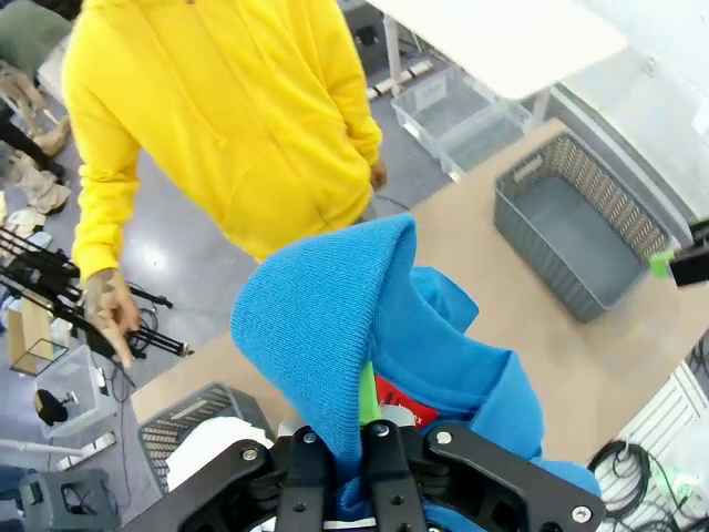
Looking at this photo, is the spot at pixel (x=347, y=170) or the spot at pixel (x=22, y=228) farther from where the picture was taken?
the spot at pixel (x=22, y=228)
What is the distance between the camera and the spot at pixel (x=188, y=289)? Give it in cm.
approximately 189 centimeters
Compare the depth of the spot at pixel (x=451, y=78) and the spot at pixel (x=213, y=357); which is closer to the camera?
the spot at pixel (x=213, y=357)
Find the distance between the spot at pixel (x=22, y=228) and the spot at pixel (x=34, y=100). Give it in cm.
approximately 122 centimeters
